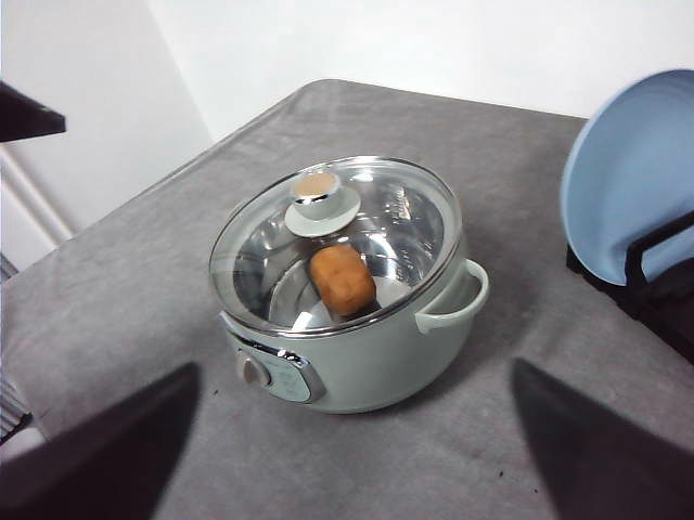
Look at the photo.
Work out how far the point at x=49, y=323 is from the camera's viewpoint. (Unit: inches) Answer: About 27 in
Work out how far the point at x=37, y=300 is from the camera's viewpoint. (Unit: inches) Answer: About 29 in
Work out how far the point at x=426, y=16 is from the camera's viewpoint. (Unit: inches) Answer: About 32 in
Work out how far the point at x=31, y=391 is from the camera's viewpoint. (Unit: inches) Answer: About 24 in
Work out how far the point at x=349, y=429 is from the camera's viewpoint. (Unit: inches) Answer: About 18 in
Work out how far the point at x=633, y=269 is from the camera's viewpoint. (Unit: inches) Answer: About 18 in
